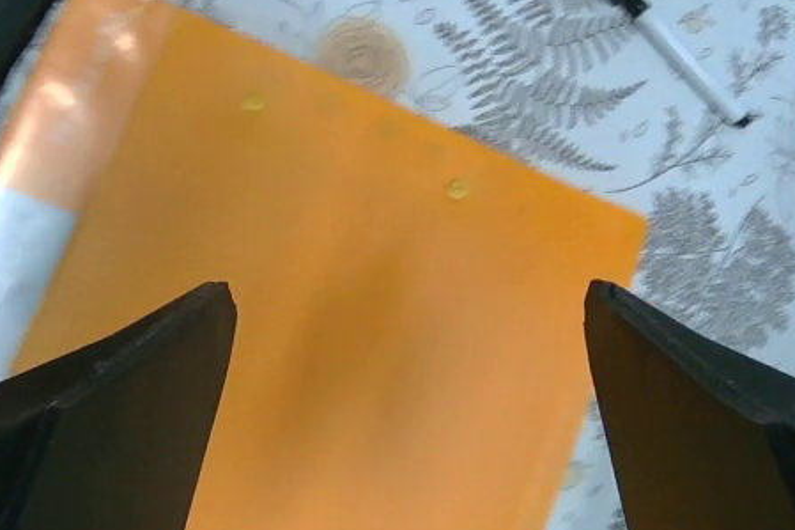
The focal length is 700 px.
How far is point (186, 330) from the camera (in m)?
0.119
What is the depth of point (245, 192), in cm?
26.2
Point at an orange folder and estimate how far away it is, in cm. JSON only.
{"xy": [406, 268], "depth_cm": 27.6}
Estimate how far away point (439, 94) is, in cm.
29.4
